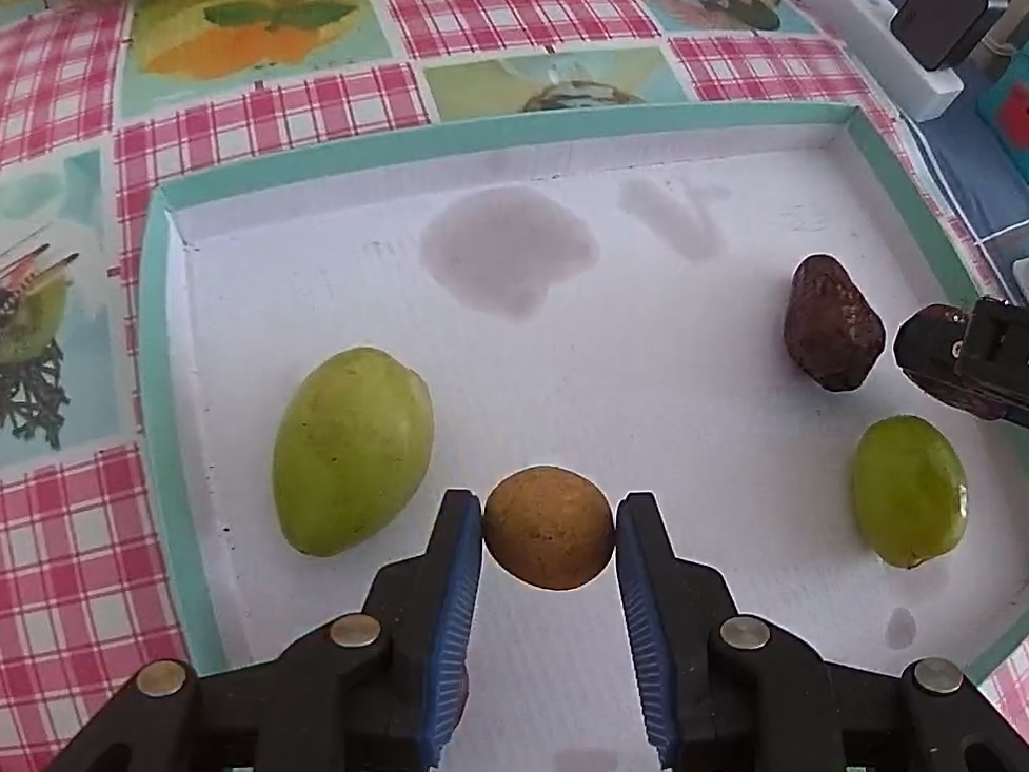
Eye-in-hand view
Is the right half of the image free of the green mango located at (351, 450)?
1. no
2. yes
2
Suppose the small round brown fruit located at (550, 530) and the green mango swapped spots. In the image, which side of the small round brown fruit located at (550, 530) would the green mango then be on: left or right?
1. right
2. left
1
